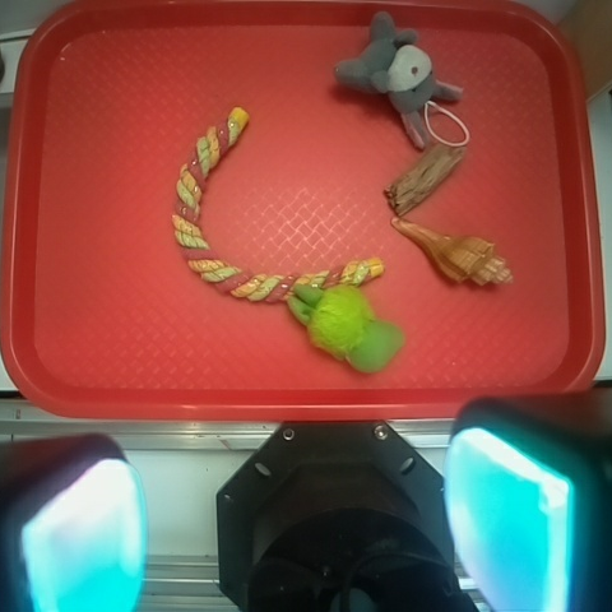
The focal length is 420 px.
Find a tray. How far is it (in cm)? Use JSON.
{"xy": [92, 369], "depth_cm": 28.8}
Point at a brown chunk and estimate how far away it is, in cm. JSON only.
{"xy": [425, 180], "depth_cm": 27.9}
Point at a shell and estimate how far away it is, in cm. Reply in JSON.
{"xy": [458, 255], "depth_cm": 26.8}
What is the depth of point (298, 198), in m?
0.294
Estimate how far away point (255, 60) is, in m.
0.300
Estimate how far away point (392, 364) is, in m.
0.289
